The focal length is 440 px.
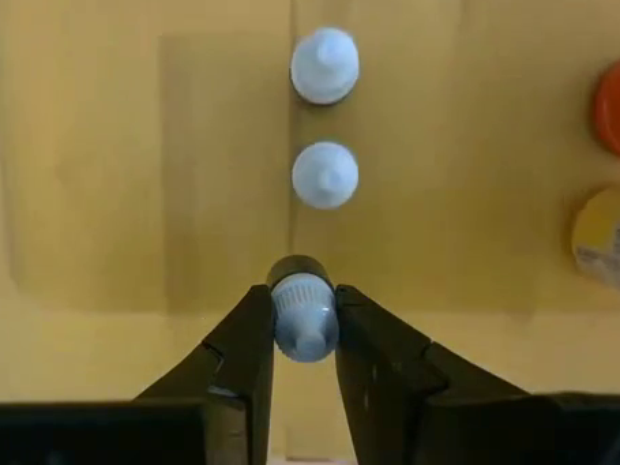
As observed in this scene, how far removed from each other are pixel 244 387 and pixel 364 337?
0.101 ft

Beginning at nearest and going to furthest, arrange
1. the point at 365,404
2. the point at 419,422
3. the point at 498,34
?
the point at 419,422, the point at 365,404, the point at 498,34

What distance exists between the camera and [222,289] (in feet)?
0.518

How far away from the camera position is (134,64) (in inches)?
5.73

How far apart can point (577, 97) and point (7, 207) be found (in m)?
0.201

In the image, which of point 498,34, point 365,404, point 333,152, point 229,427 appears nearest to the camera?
point 229,427

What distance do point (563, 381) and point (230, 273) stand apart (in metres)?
0.128

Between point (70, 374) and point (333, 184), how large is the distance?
12.3 cm

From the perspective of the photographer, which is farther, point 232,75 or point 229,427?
point 232,75

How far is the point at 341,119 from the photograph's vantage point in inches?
5.98

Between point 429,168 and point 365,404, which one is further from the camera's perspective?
point 429,168

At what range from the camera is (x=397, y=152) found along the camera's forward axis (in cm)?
15.5

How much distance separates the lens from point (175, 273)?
0.156 meters

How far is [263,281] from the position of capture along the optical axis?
0.519ft

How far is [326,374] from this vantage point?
6.50 inches

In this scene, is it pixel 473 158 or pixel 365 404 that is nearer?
pixel 365 404

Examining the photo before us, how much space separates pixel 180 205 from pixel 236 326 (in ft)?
0.273

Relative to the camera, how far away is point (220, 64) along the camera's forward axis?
0.483 ft

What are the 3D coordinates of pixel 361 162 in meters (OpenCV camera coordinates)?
(0.017, -0.024, 0.154)

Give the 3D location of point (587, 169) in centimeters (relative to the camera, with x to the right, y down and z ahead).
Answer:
(9.4, -2.1, 15.9)

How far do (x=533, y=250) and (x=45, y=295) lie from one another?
6.94 inches

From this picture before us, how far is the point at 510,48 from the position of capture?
15.2 cm

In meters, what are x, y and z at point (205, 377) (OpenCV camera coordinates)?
(-0.015, 0.021, 0.062)
